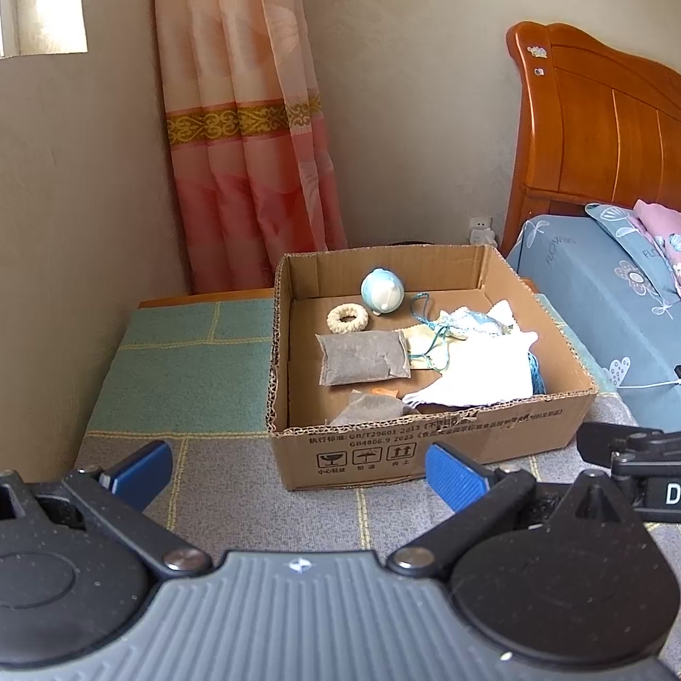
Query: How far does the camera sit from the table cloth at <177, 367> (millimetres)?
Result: 398 mm
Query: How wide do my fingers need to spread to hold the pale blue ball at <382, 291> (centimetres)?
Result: 4.8 cm
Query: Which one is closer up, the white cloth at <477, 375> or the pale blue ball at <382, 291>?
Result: the white cloth
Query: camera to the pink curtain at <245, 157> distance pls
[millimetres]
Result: 660 mm
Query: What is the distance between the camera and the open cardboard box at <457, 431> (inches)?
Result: 9.6 in
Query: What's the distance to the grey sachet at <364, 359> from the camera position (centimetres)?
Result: 33.7 cm
